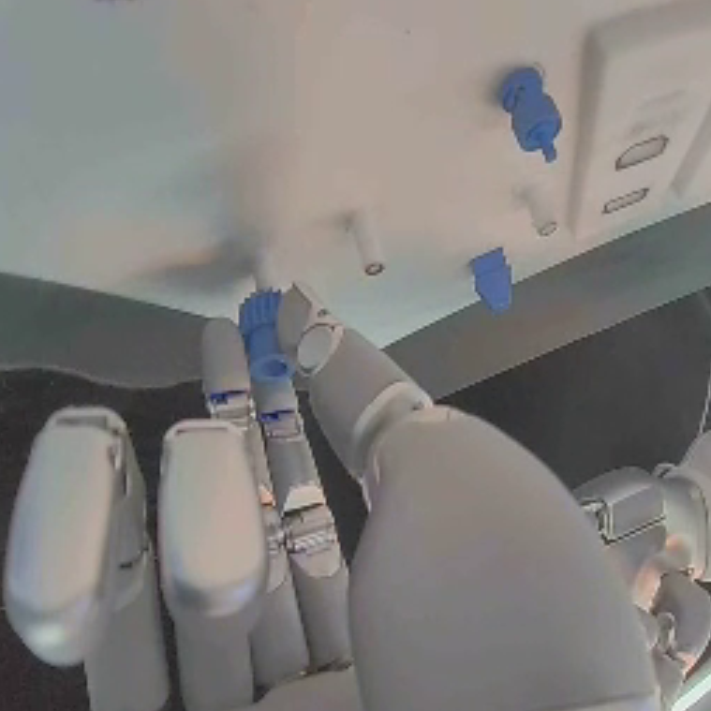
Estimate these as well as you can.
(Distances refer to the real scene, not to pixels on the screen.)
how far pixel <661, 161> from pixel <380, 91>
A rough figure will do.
approximately 13 cm
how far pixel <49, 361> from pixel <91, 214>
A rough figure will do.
approximately 9 cm
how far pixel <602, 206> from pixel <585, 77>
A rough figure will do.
approximately 8 cm
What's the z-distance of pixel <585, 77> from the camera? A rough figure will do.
approximately 9 cm
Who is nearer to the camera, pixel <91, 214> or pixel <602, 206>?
pixel <91, 214>
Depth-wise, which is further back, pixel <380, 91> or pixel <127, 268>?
pixel <127, 268>
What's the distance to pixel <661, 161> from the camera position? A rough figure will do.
approximately 13 cm
